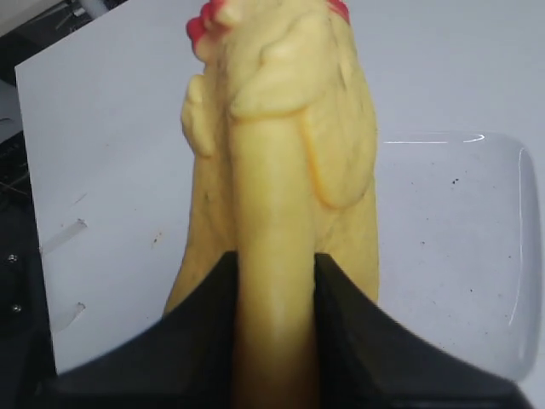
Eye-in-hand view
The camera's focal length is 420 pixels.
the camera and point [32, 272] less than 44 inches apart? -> Yep
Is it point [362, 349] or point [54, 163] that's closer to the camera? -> That would be point [362, 349].
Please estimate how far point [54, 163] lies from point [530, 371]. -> approx 23.9 inches
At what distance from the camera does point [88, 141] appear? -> Its depth is about 24.1 inches.
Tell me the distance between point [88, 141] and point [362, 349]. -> I get 24.3 inches.
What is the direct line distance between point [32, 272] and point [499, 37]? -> 23.8 inches or so.
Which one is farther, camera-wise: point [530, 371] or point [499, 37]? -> The more distant is point [499, 37].
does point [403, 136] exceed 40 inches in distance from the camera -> Nope
